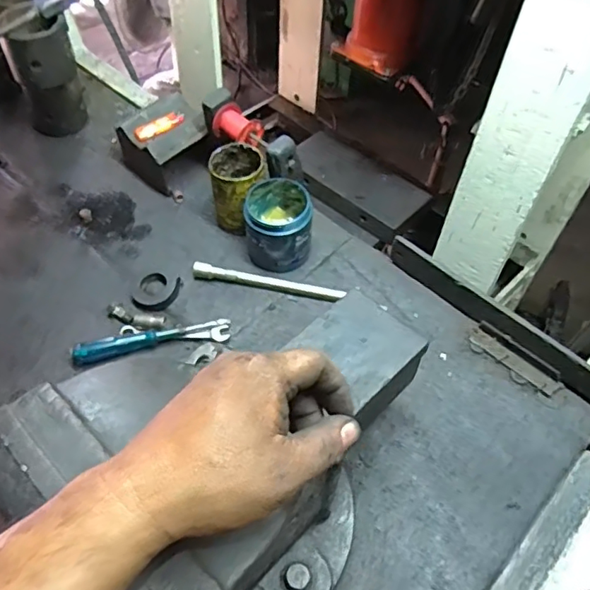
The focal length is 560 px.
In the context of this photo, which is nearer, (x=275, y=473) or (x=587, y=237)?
(x=275, y=473)

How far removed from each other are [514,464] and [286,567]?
29.8cm

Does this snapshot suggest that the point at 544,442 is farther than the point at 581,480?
Yes

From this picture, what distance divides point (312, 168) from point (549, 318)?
0.969 metres

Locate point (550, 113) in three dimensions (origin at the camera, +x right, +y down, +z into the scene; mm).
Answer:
(291, -207, 640)

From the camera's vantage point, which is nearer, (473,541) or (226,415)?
(226,415)

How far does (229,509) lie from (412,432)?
42.6cm

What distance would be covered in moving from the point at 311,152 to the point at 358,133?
52.90 inches

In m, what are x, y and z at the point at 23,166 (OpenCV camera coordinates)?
(-0.461, -0.219, 0.942)

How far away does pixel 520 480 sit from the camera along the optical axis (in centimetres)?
64.3

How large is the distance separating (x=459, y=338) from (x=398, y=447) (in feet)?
0.589

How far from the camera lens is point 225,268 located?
0.787m

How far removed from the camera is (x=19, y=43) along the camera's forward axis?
0.765 meters

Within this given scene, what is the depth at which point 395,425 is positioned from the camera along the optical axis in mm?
672

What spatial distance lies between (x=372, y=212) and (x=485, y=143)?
0.374 meters

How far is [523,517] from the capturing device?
24.21 inches

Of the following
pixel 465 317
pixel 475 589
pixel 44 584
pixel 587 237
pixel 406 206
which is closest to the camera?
pixel 44 584

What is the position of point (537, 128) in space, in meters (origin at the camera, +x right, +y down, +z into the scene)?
(0.286, -0.196, 0.662)

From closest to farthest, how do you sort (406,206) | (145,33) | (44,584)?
(44,584) < (406,206) < (145,33)

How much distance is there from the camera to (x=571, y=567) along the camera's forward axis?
1.802ft

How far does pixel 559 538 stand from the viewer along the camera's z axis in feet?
1.866

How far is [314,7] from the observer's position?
3.914 ft

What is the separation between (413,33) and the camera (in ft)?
2.869
